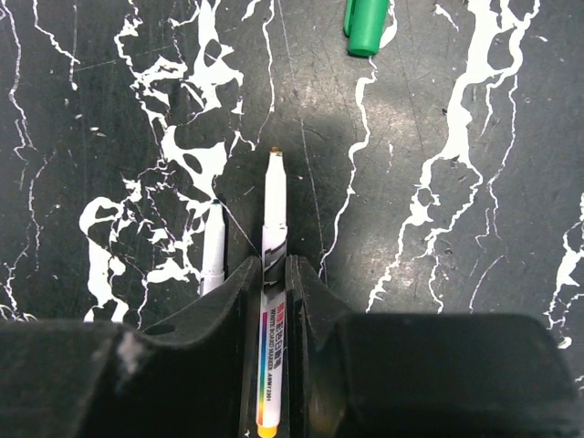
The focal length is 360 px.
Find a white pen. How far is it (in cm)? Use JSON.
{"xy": [275, 233], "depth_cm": 14.1}
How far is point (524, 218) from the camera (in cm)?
14.1
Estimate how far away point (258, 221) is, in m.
0.15
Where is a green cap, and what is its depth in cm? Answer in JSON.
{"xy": [363, 14], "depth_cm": 12.0}
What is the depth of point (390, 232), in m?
0.15
